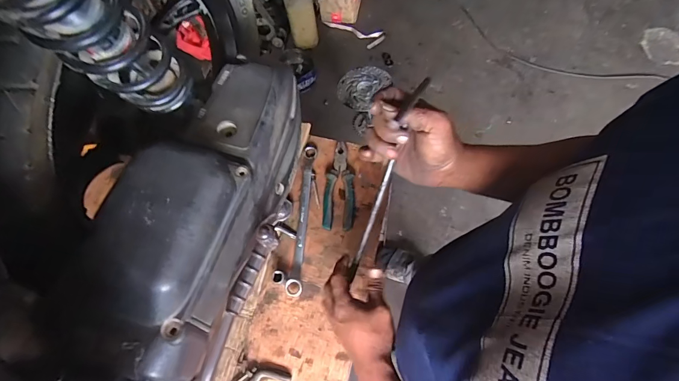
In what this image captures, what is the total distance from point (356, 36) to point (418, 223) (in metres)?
0.99

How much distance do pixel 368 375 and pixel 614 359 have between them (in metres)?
0.30

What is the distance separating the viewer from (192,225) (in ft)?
0.88

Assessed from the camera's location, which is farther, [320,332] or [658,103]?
[320,332]

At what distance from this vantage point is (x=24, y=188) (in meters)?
0.28

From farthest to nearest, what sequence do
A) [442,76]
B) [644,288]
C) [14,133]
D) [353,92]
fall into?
[442,76] > [353,92] > [14,133] > [644,288]

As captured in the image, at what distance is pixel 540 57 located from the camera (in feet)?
5.63

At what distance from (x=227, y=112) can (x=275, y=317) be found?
39.6 centimetres

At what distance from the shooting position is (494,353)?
248 mm

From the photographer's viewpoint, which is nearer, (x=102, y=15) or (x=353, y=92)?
(x=102, y=15)

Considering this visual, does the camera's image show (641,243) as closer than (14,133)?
Yes

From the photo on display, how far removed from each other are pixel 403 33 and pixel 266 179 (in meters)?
1.65

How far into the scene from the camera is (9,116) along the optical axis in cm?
26.0

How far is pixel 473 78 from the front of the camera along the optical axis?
169.6 centimetres

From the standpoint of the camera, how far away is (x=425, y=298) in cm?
38.7

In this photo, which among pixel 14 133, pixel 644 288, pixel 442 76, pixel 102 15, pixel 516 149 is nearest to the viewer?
pixel 644 288

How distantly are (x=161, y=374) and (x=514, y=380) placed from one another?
235 millimetres

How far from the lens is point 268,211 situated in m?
0.38

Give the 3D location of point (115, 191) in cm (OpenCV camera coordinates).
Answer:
(-16.6, 0.1, 27.0)

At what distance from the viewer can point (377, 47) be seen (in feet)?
5.72

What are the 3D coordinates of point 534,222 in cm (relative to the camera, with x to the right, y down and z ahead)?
(14.7, 2.4, 27.5)

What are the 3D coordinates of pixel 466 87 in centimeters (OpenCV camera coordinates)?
(58.4, -47.6, 168.4)

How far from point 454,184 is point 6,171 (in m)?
0.41
